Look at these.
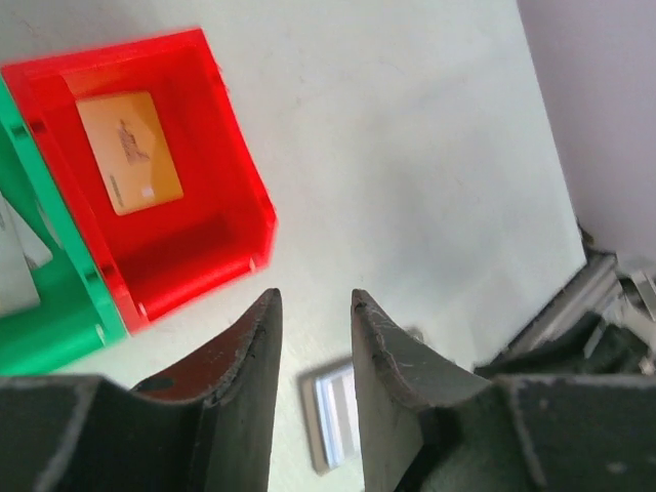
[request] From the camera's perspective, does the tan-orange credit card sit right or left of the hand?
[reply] left
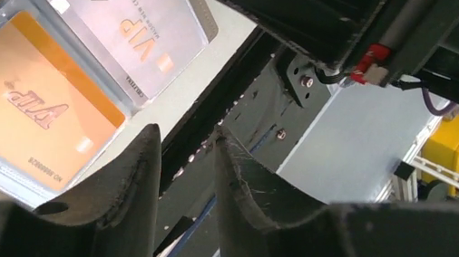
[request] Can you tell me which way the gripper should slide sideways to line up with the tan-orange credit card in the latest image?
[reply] left
